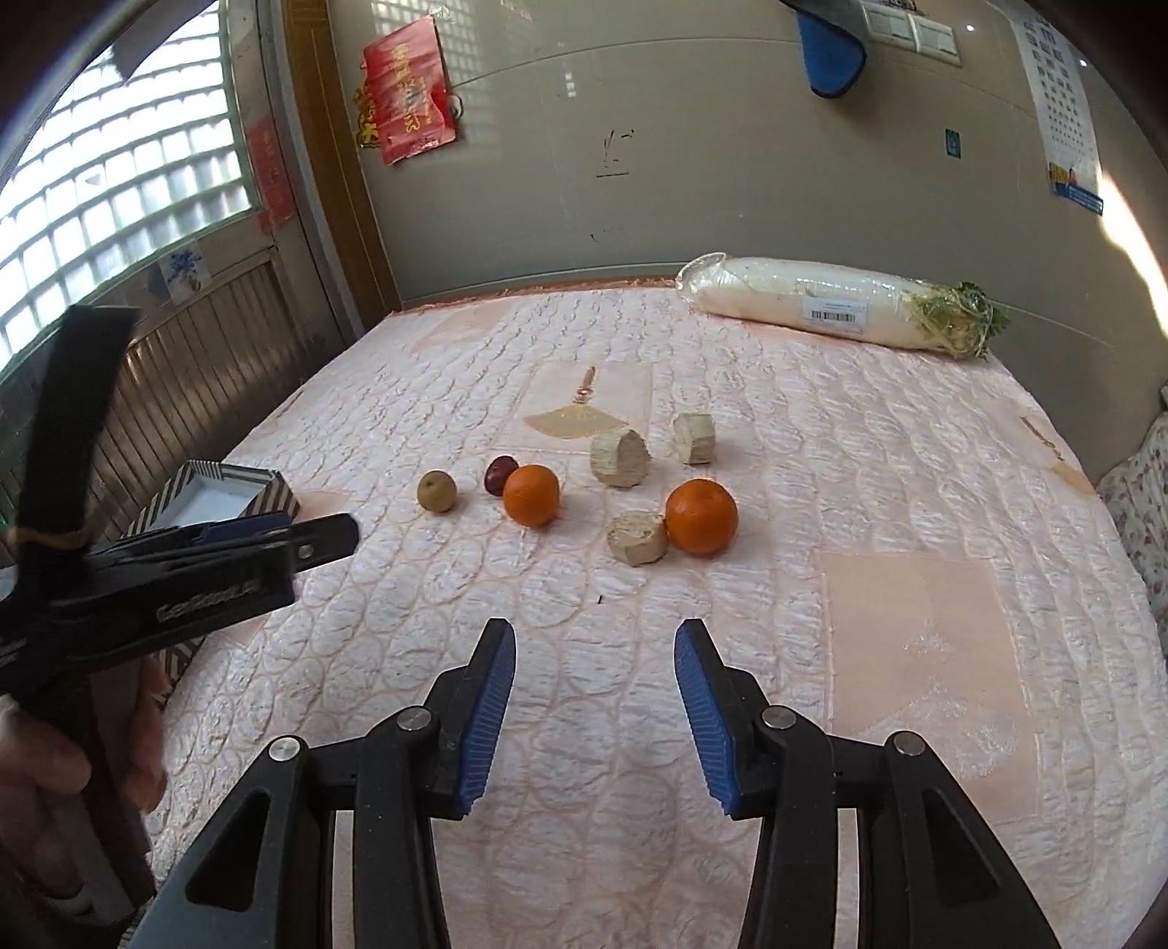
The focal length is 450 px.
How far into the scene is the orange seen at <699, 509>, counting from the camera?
The camera depth at the orange seen at <699, 509> is 19.4cm.

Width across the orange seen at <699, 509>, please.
In reality, the orange seen at <699, 509> is 3.3cm wide.

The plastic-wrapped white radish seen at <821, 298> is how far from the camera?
As far as I can tell, the plastic-wrapped white radish seen at <821, 298> is 32.6cm from the camera.

